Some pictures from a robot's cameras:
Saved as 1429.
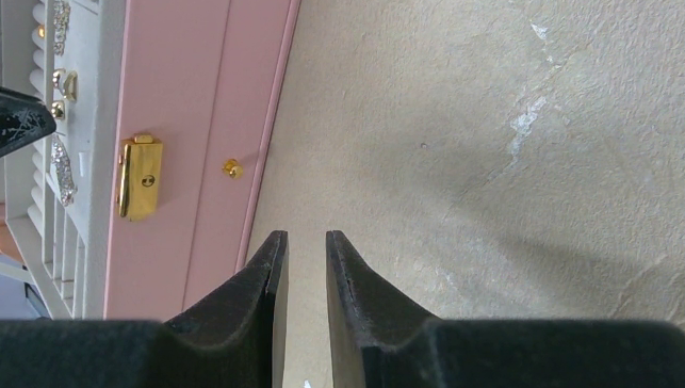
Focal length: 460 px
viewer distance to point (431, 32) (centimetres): 16
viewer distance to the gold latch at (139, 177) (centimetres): 18
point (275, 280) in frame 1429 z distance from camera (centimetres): 10
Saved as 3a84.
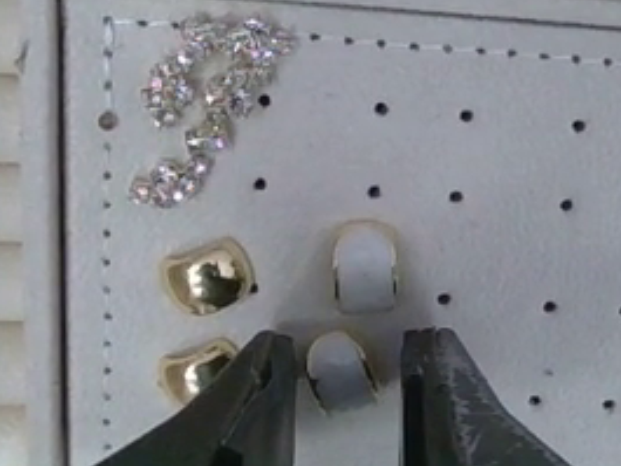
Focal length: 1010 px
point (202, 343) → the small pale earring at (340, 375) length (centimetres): 2
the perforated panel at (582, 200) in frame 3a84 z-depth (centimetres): 14
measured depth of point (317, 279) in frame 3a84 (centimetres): 15
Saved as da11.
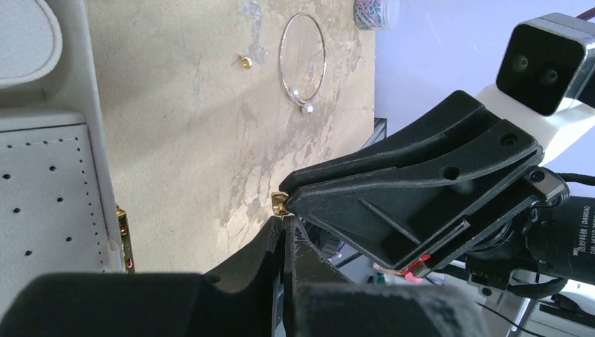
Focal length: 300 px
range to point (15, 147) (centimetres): 10
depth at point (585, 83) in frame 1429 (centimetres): 13
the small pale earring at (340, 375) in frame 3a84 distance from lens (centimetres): 15
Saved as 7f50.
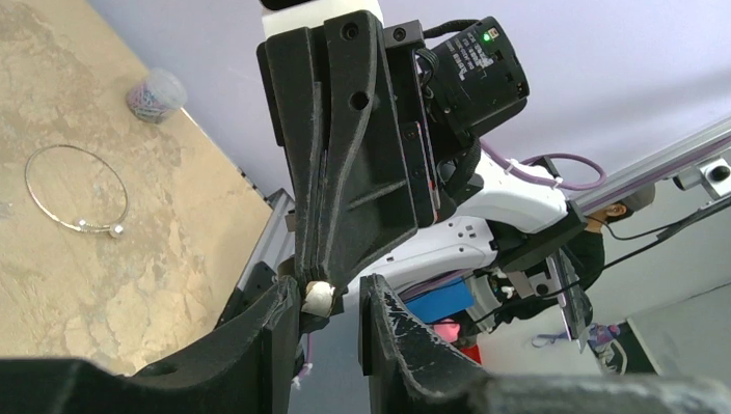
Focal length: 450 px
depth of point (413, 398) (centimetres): 4
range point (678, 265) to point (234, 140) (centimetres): 296
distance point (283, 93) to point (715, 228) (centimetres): 319
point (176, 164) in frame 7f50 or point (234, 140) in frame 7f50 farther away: point (234, 140) in frame 7f50
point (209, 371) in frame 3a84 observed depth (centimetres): 15
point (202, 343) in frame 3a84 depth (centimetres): 15
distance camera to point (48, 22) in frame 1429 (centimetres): 23
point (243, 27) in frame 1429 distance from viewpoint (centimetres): 19
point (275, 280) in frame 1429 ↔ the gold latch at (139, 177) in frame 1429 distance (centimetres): 11
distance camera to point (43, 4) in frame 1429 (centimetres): 26
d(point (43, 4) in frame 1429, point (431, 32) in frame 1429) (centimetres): 24
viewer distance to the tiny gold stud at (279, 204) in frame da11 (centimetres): 15
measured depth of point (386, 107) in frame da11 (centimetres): 68
